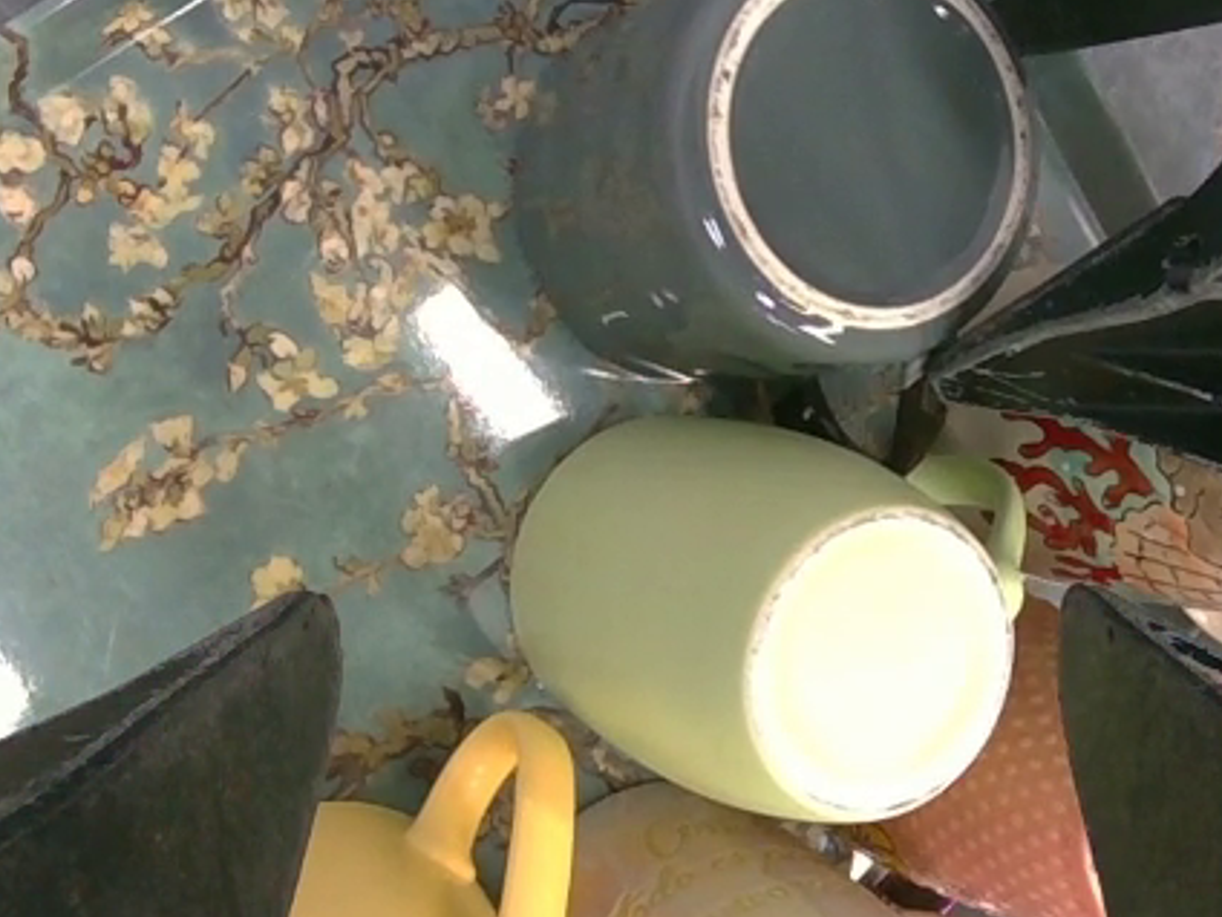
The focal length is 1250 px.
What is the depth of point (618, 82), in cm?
24.6
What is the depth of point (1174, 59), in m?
0.382
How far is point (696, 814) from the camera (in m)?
0.296
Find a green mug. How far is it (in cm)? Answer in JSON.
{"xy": [762, 598], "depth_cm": 21.4}
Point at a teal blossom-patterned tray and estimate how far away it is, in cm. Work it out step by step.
Pixel: (108, 361)
Endpoints: (11, 24), (449, 743)
Size in the image = √((449 − 11)² + (743 − 24)²) = 842 px
Physical size ≈ 17.6 cm
Depth = focal length × physical size / size in the image = 1250 × 17.6 / 842 = 26.1 cm
